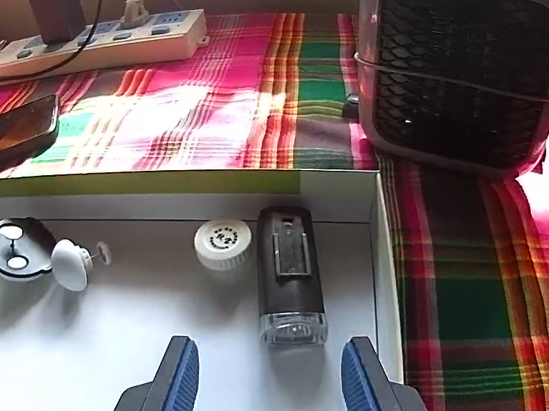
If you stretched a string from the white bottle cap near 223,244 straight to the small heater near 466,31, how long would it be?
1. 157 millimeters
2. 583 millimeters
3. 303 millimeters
1
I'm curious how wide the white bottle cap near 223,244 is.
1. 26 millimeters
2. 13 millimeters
1
